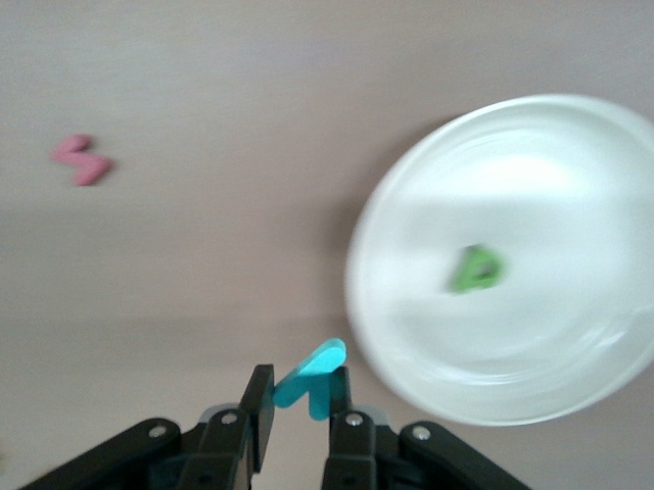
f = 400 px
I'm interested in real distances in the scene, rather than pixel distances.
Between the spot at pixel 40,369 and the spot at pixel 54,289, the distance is 0.061 metres.
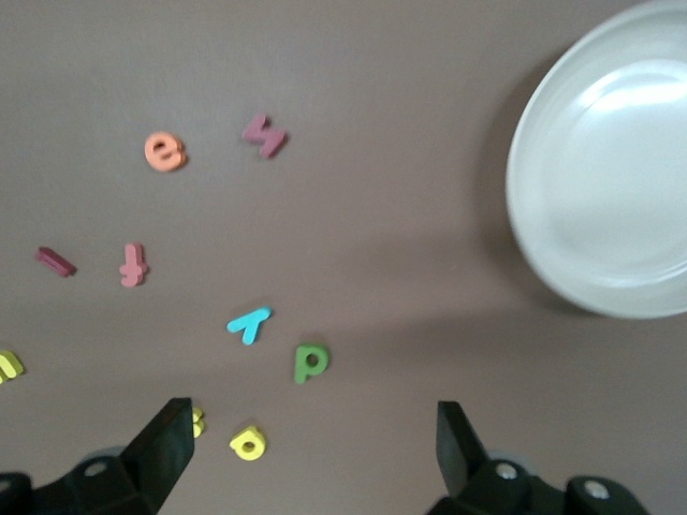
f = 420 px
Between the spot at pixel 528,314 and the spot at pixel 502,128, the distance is 0.140 metres.
